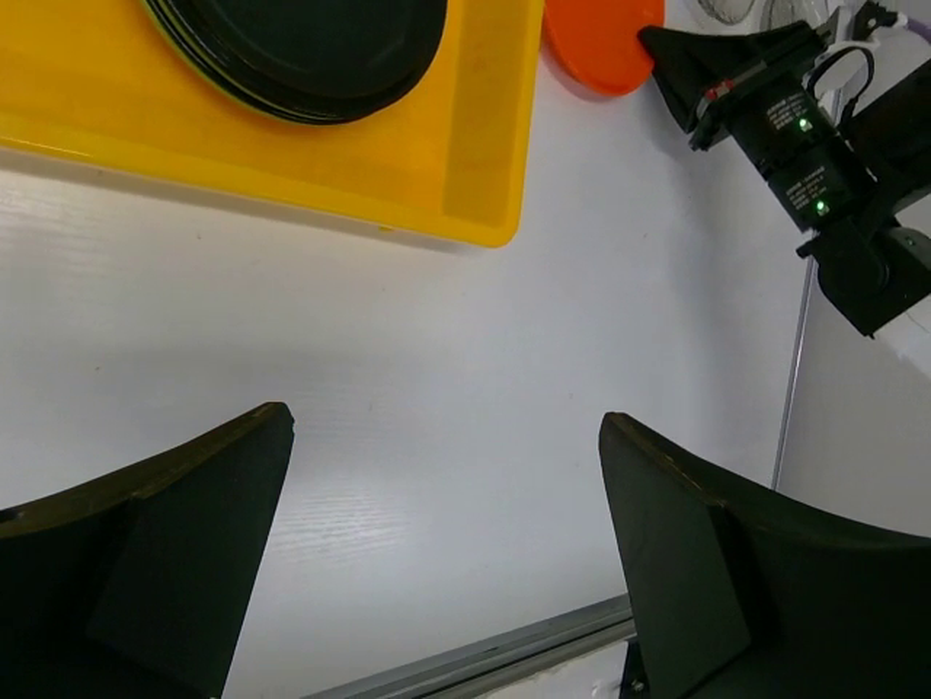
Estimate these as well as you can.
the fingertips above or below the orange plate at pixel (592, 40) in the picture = below
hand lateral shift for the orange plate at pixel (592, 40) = right by 10 centimetres
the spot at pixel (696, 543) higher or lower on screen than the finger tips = lower
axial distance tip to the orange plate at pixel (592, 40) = 37 centimetres
